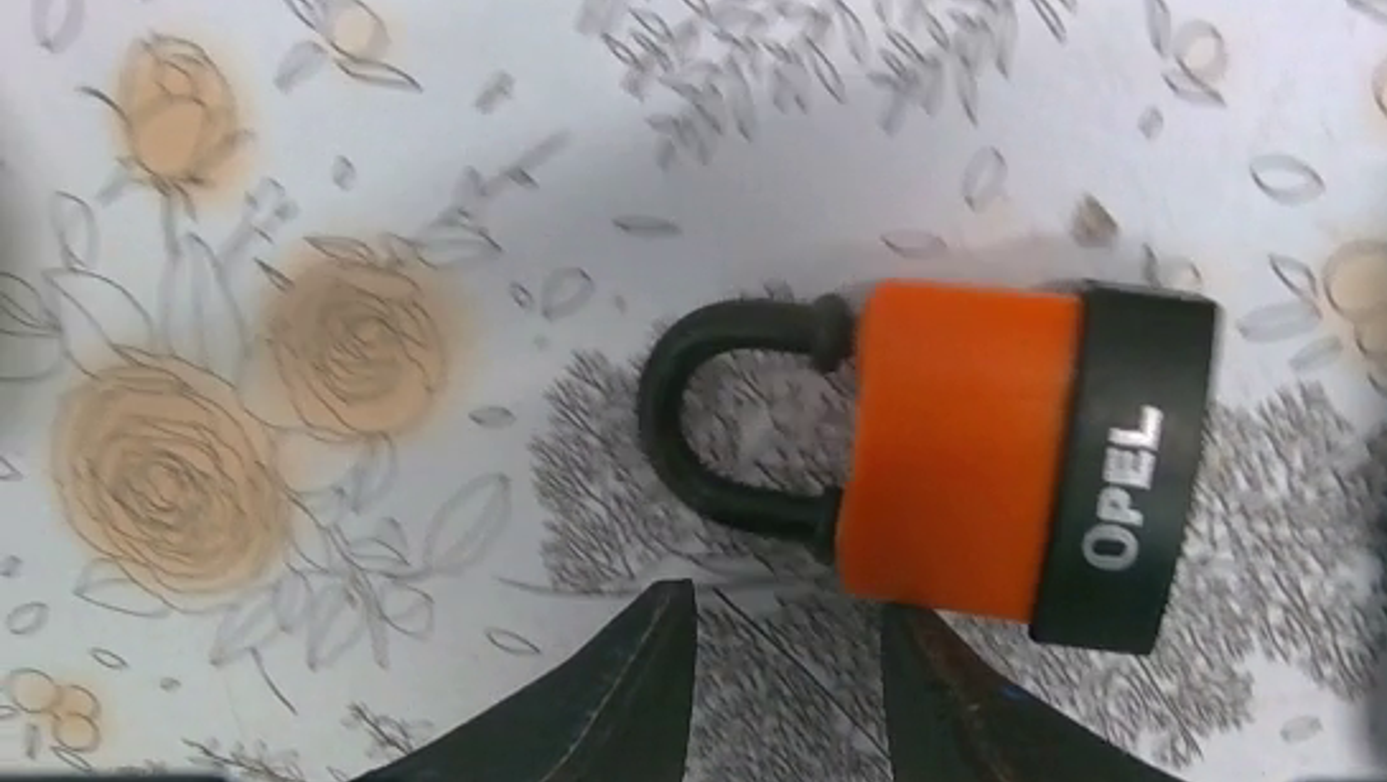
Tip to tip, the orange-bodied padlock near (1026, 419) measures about 7.5cm.
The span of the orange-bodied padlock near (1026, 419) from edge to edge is 4.0cm.
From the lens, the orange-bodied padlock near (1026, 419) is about 11.8cm away.
